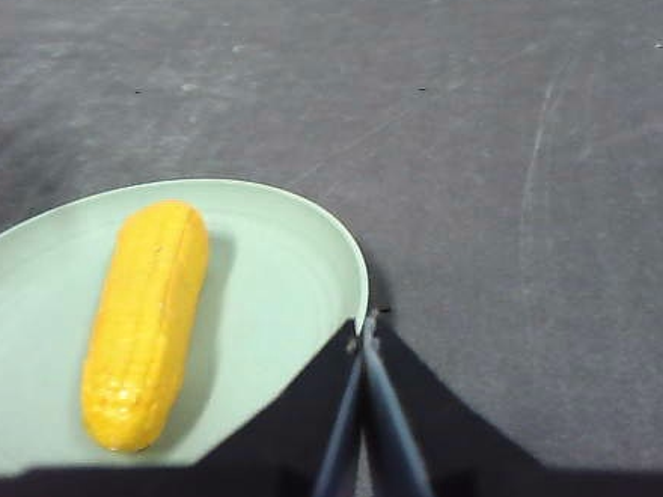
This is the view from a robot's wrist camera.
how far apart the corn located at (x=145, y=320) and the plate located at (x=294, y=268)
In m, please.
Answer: It's about 0.086 m.
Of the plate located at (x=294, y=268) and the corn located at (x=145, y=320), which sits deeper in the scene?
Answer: The plate is further away.
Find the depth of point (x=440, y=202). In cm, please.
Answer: Maybe 37.9 cm.
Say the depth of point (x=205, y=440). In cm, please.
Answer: I'd say 26.1 cm.
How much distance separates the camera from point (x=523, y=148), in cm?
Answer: It's roughly 41.6 cm from the lens.
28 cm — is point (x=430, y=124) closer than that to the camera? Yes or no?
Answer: no
